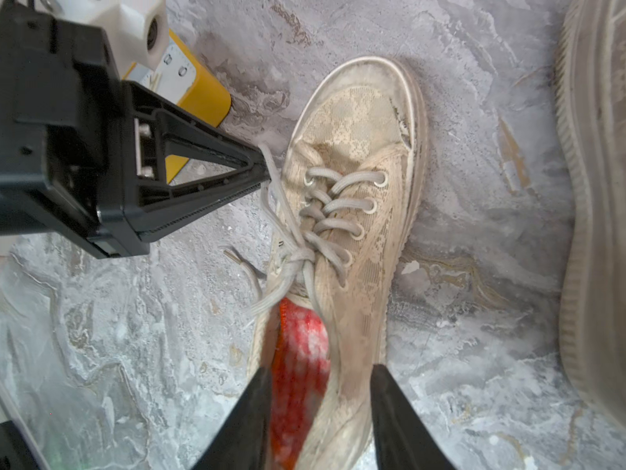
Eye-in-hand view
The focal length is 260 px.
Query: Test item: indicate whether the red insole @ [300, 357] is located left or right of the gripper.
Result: Left
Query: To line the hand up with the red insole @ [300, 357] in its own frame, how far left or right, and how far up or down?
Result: Left 13 mm; down 32 mm
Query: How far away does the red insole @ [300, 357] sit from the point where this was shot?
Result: 142 mm
